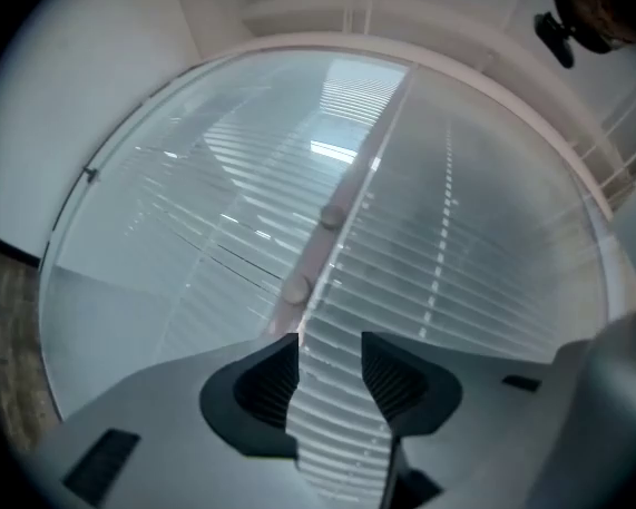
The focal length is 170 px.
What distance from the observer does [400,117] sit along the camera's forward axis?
1.060 ft

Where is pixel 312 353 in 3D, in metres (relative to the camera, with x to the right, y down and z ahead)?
(-0.008, 0.124, 0.194)

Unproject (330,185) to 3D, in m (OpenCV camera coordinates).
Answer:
(0.020, -0.116, 0.267)

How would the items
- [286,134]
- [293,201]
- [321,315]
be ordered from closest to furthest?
[321,315] < [293,201] < [286,134]

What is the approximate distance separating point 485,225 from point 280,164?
40.5 cm

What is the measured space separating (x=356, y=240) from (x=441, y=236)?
0.14 meters

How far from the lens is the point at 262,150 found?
313 millimetres

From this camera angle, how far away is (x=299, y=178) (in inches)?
10.91

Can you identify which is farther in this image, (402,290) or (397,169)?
(397,169)

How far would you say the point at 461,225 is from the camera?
0.23 m

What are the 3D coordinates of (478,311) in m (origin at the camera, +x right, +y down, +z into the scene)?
(0.240, 0.089, 0.185)

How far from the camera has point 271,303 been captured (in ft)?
0.71

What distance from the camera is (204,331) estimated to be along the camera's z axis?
209 millimetres

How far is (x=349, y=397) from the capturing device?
173 millimetres

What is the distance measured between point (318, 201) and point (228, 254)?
0.527 ft

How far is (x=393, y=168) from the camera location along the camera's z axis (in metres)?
0.27

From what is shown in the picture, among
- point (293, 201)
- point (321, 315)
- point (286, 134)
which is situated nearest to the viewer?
point (321, 315)

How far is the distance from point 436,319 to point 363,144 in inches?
11.79

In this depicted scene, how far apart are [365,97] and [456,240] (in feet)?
1.53

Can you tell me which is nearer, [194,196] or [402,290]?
[402,290]

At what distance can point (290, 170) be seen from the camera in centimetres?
28.5

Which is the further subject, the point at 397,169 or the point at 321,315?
the point at 397,169

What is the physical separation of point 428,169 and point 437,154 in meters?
0.07
